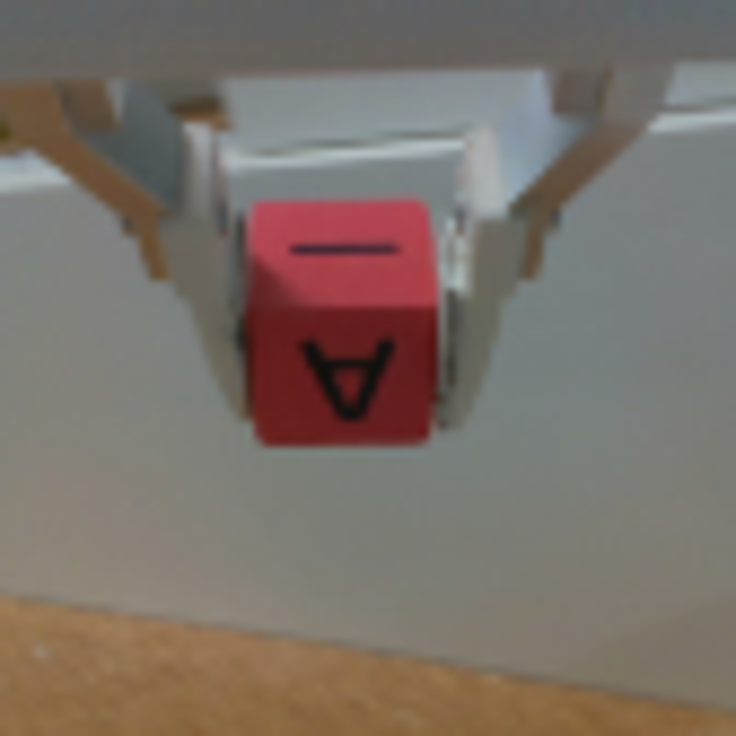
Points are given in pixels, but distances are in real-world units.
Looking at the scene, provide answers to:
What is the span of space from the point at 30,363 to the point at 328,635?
20.8cm

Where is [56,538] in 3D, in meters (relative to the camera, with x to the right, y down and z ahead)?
(-0.179, 0.095, 0.518)

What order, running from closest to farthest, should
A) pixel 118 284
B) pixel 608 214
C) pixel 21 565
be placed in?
pixel 608 214, pixel 118 284, pixel 21 565

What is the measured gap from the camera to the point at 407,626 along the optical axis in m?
0.466

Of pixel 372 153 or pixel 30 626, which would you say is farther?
pixel 30 626

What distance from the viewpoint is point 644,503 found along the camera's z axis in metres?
0.399

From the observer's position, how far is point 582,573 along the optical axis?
0.422 meters

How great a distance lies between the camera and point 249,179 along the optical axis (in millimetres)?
400

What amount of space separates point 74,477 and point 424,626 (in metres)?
0.201

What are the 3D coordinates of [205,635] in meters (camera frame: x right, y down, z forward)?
(-0.094, 0.146, 0.508)

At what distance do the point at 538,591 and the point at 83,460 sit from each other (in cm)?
24.4

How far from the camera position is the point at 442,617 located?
1.500ft

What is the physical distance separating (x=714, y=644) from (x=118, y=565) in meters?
0.309

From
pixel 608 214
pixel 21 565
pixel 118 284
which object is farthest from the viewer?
pixel 21 565

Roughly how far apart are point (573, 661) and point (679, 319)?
0.179 metres

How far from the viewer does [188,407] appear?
45.4 cm

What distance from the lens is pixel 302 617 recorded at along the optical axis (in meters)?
0.486

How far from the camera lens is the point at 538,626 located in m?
0.441

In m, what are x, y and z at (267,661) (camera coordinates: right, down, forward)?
(-0.058, 0.154, 0.487)

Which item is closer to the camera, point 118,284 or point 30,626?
point 118,284

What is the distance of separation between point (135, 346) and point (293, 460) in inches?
3.74

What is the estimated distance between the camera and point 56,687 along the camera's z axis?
1.632 ft

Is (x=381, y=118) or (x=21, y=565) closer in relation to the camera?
(x=381, y=118)
